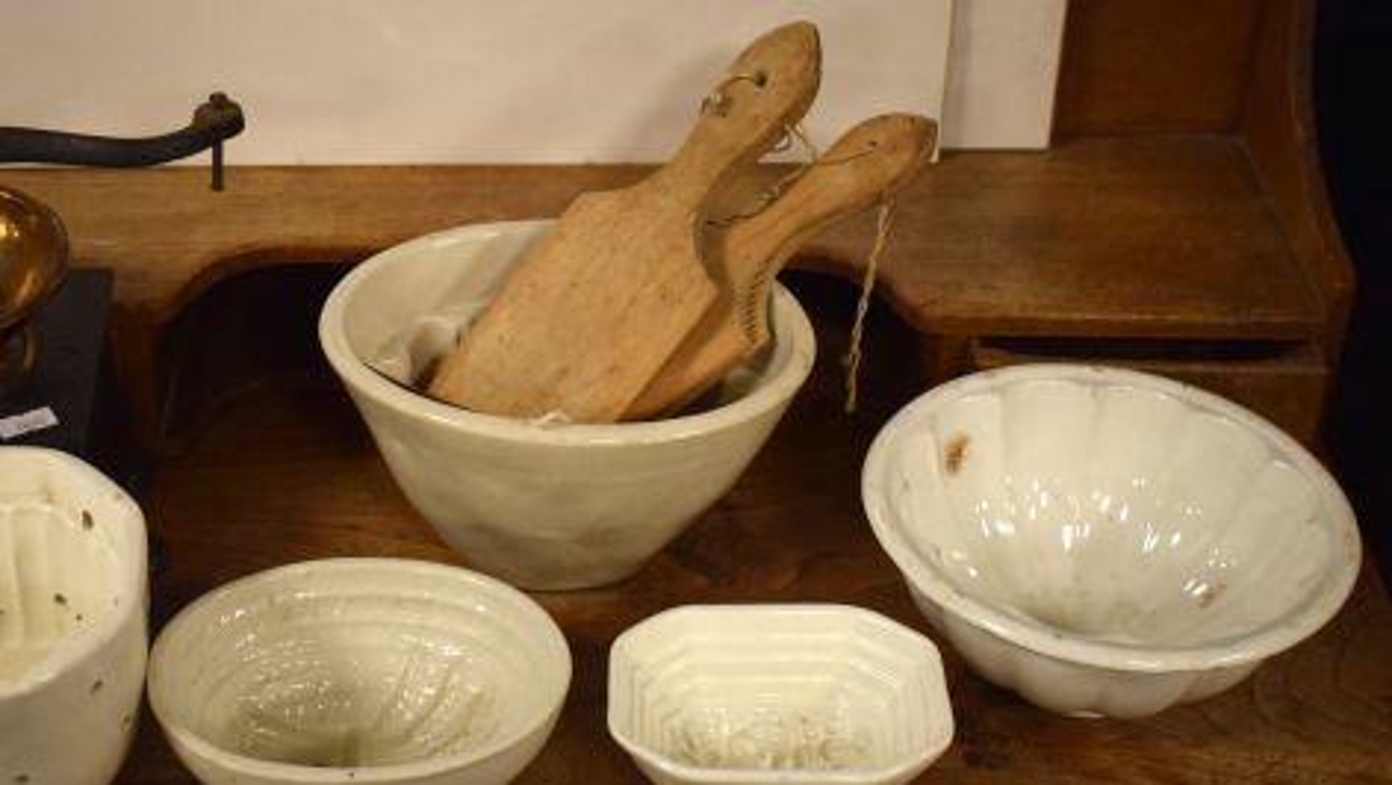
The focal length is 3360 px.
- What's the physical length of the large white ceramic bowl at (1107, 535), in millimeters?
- 208 millimeters
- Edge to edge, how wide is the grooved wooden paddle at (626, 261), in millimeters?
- 70 millimeters
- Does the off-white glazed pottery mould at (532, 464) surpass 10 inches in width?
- no
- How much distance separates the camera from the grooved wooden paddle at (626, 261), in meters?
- 1.385 meters
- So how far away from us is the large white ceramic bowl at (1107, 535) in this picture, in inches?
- 56.5 inches
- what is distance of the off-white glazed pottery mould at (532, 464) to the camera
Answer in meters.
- 1.348 meters
